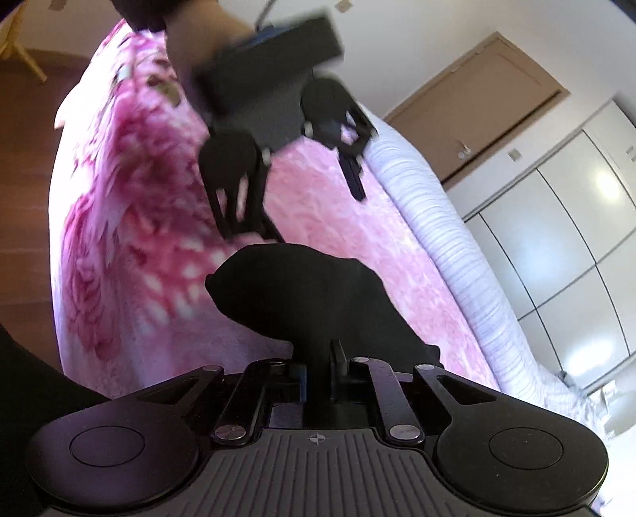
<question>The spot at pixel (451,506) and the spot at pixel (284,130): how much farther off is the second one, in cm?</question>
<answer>It's 14.0 cm farther away.</answer>
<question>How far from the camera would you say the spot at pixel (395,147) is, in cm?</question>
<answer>Somewhere near 96.0 cm.</answer>
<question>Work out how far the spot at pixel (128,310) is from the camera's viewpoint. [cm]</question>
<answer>15.0 cm or so.</answer>
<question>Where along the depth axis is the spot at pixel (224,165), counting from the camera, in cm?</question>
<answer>Somewhere near 16.9 cm.</answer>
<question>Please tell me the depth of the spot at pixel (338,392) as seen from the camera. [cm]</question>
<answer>Its depth is about 9.1 cm.</answer>
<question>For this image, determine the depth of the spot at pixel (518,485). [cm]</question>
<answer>Depth: 3.5 cm.</answer>
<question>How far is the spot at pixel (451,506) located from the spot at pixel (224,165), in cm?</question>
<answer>Around 19.1 cm, point to point.</answer>
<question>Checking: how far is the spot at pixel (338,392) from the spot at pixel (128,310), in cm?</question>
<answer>approx 13.8 cm</answer>
